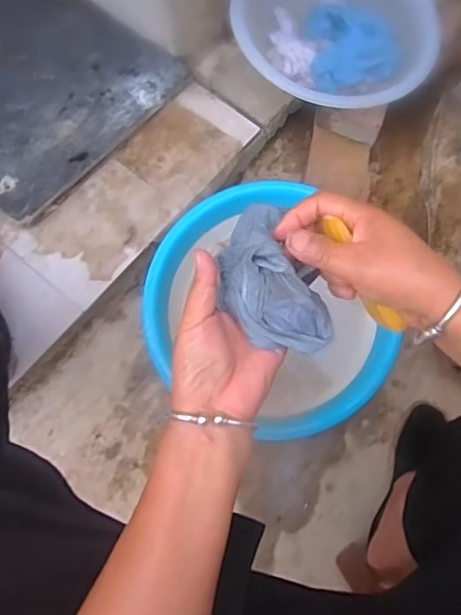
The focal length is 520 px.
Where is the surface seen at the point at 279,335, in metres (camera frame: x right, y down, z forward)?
(0.040, 0.016, 0.402)

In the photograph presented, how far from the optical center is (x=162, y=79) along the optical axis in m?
0.785

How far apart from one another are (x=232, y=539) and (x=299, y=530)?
36.3 cm

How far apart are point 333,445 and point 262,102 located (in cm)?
53.4

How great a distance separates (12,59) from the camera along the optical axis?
81.3 centimetres

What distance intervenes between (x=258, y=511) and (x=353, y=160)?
0.537m

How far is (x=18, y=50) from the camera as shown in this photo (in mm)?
815

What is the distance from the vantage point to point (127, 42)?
791 millimetres

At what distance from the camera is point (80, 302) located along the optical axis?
0.746 m

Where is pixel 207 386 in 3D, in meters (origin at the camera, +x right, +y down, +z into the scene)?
(-0.011, 0.050, 0.390)

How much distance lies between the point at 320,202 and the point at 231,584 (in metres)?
0.277

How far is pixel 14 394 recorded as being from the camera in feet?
2.620

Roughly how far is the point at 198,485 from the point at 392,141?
2.471 feet

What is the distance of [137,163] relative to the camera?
0.787 metres

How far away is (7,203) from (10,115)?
0.142 metres

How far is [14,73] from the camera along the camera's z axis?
80.6 cm

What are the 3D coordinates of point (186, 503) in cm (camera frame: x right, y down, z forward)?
(-2.3, 11.8, 37.3)

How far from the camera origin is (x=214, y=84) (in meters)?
0.819
